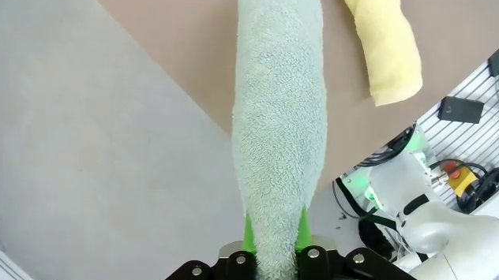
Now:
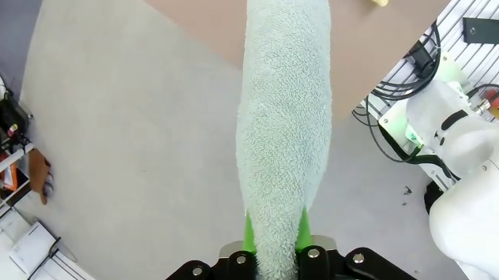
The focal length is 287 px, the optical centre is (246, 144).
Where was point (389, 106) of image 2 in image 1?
[356, 169]
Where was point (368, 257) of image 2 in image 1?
on the gripper
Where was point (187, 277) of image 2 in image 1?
on the gripper
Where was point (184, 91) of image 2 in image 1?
[132, 96]
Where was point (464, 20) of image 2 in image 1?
[444, 98]
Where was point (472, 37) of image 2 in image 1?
[446, 114]
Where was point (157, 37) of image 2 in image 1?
[113, 35]
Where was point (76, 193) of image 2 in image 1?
[8, 183]
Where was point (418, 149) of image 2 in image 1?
[375, 209]
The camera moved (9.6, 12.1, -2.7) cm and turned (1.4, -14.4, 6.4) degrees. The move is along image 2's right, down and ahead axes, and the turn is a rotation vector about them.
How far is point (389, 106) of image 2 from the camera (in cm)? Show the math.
Match in image 1: (356, 169)
Lens distortion: too large to triangulate
Estimated depth ≈ 58.4 cm
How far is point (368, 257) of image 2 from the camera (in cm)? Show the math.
Match in image 1: it moves with the camera, so can't triangulate
Estimated depth ≈ 10.0 cm
